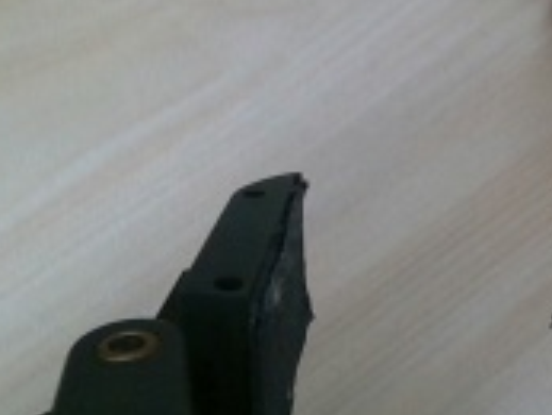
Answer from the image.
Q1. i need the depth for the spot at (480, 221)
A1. 17.6 cm

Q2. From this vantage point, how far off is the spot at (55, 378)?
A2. 16.8 cm

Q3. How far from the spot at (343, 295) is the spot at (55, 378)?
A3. 6.9 cm

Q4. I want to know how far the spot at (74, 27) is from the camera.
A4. 19.6 cm

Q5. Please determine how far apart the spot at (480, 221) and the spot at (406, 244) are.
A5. 2.1 cm

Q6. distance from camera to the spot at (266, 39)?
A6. 19.3 cm

